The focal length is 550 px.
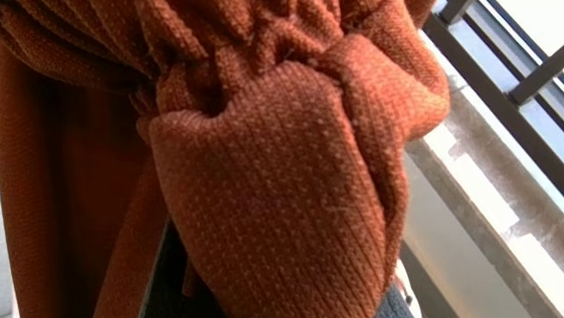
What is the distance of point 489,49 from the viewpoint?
69.2cm

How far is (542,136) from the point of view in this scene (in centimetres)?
65.6

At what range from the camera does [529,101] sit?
673mm

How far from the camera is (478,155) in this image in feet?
2.25

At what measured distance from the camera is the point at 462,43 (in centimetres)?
69.6

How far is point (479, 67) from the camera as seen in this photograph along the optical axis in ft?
2.26

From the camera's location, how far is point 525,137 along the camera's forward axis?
0.67 m
